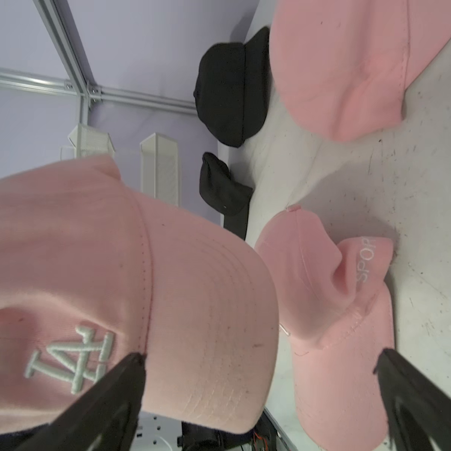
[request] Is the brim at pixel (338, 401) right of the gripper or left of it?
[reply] Right for the brim at pixel (338, 401).
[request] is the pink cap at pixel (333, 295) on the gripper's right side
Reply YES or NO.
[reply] YES
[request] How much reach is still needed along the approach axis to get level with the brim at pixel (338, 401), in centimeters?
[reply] 8.3 centimeters along the approach axis.
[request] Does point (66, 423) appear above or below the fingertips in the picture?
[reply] In the picture, point (66, 423) is below the fingertips.
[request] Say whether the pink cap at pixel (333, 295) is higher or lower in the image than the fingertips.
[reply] In the image, the pink cap at pixel (333, 295) appears higher than the fingertips.
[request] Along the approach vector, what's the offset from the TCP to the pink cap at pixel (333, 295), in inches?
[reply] Approx. 3.4 inches.
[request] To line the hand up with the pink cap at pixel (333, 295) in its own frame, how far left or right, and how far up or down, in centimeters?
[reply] Go 5.6 centimeters right and 4.4 centimeters down.
